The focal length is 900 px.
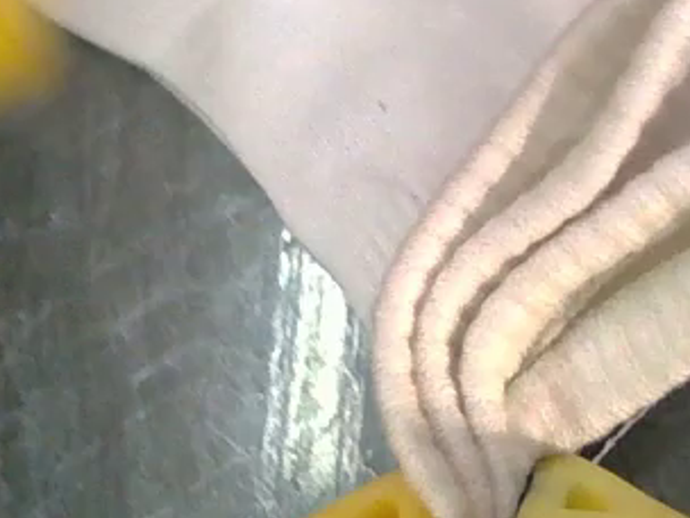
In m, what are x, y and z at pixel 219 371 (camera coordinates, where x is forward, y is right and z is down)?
(0.171, -0.022, 0.020)

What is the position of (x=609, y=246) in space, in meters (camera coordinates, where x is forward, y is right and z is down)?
(0.103, 0.031, -0.001)

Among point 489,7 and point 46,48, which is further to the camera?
point 46,48

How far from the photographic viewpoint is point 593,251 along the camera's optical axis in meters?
0.102

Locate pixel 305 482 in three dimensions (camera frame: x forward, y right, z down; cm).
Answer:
(15.5, -0.6, 3.7)

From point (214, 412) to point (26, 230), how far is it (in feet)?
0.236

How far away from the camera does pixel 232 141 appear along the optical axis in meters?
0.184

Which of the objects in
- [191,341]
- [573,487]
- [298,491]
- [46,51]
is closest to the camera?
[573,487]

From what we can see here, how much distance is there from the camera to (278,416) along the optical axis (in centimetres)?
16.2

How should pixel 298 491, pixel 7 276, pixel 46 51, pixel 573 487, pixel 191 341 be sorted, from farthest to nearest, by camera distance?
pixel 46 51 > pixel 7 276 > pixel 191 341 > pixel 298 491 > pixel 573 487

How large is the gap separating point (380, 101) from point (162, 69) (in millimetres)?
56

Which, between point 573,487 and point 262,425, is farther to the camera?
point 262,425

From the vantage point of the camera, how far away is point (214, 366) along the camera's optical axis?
17.2cm

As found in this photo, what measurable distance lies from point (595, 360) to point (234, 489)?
79mm

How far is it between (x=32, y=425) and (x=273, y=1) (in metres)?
0.097

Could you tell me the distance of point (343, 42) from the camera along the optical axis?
0.176m

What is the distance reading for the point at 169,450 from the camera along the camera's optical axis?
0.170 metres

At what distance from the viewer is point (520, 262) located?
10.3 centimetres

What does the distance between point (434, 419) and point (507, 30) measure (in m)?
0.091

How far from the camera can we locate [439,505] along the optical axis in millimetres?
83

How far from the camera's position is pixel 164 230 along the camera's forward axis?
19.0cm

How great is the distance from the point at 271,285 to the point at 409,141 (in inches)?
1.48
